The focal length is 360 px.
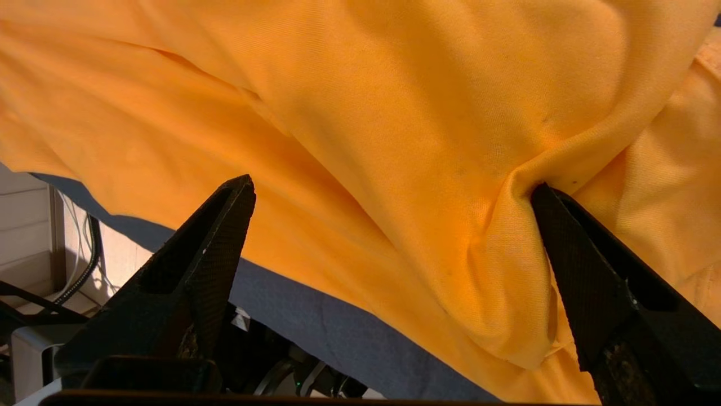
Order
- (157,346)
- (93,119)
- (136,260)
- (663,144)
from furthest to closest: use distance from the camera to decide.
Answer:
(136,260)
(93,119)
(663,144)
(157,346)

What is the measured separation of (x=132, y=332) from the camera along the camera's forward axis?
6.4 centimetres

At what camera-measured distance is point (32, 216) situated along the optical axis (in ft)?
4.211

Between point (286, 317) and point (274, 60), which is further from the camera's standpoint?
point (286, 317)

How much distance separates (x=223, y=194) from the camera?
0.350ft

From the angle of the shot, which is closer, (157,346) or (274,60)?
(157,346)

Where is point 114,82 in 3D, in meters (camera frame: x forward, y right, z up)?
(0.186, -0.128, 0.062)

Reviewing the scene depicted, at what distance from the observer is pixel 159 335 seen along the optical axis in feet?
0.212

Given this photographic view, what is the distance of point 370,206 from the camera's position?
13.3cm

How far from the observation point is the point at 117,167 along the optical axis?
210 mm

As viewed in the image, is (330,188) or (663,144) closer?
(663,144)

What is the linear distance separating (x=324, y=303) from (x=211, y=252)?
0.124 meters

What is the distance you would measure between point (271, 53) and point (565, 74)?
9.8 centimetres

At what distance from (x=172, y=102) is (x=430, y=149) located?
131mm

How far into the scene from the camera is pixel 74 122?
0.212m

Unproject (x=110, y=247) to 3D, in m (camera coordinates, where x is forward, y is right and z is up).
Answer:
(1.279, -0.896, -0.162)

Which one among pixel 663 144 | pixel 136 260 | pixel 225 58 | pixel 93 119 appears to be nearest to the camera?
pixel 663 144

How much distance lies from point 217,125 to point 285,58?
0.198 ft

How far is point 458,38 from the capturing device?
0.112m

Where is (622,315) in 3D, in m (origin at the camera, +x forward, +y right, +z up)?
(0.076, 0.055, -0.024)

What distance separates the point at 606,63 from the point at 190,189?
0.641 feet

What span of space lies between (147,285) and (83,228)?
158.7 cm

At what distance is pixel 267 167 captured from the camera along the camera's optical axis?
164 millimetres
